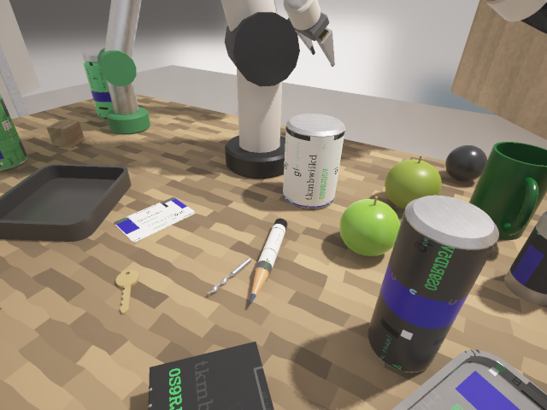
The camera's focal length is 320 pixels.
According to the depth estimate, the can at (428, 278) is 7.7 inches from the camera.
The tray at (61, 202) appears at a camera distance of 16.9 inches.
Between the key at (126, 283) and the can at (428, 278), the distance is 10.6 inches.
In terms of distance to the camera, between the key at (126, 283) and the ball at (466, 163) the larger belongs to the ball.
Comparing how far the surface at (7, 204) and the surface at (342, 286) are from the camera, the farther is the surface at (7, 204).
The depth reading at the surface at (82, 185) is 18.3 inches.
